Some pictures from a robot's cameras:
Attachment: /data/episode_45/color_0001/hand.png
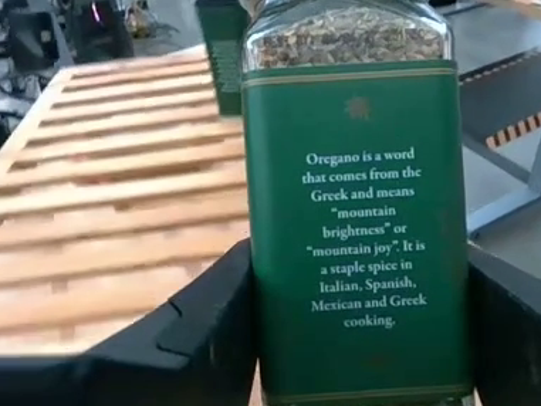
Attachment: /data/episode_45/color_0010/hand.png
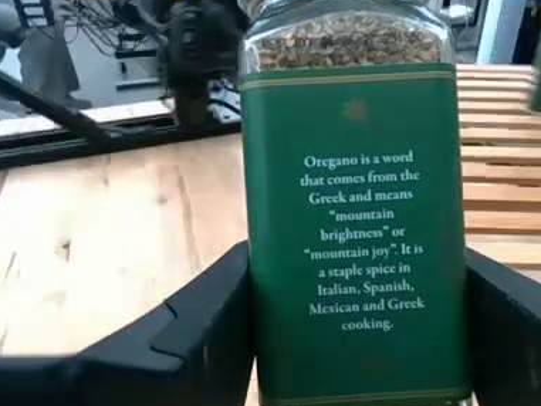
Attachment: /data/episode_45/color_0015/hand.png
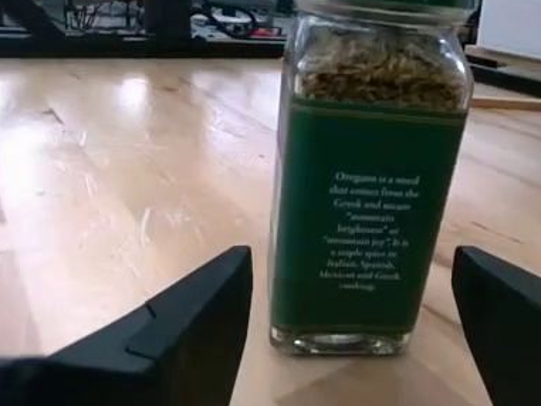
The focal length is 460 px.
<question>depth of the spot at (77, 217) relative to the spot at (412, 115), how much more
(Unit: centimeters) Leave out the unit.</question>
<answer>9.5</answer>
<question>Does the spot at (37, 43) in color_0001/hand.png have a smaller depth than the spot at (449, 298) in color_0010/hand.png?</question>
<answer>No</answer>
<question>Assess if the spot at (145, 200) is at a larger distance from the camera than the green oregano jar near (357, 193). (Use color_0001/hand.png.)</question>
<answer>Yes</answer>
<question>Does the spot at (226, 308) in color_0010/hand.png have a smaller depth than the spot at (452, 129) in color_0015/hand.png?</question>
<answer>Yes</answer>
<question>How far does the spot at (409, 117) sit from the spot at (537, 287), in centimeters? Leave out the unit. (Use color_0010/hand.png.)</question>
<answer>3.8</answer>
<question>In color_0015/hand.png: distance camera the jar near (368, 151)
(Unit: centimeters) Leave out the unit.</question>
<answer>10.3</answer>
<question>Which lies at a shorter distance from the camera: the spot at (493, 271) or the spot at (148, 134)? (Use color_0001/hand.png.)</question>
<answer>spot at (493, 271)</answer>
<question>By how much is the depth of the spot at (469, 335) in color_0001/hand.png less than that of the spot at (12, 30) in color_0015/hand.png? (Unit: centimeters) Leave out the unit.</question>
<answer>40.4</answer>
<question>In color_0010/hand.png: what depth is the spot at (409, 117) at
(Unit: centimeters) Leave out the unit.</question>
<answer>8.3</answer>
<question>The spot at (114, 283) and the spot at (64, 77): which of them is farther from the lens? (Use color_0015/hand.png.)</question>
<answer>spot at (64, 77)</answer>
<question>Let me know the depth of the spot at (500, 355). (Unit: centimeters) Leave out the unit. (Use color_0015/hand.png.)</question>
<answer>8.2</answer>
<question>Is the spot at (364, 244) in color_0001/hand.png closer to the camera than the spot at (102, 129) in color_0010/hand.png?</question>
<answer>Yes</answer>
